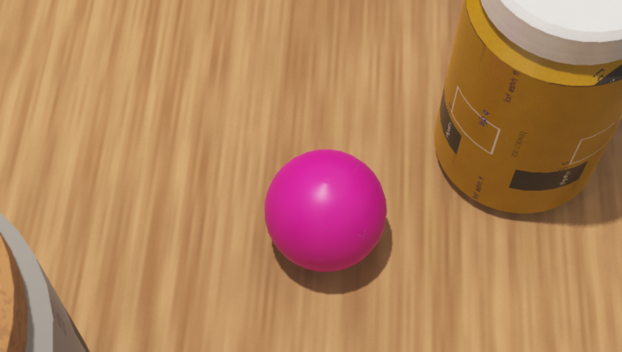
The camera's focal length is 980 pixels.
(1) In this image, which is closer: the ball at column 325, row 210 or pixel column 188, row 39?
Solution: the ball at column 325, row 210
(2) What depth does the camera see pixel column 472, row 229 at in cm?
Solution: 36.2 cm
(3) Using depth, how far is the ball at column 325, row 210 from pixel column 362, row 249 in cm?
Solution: 2.1 cm
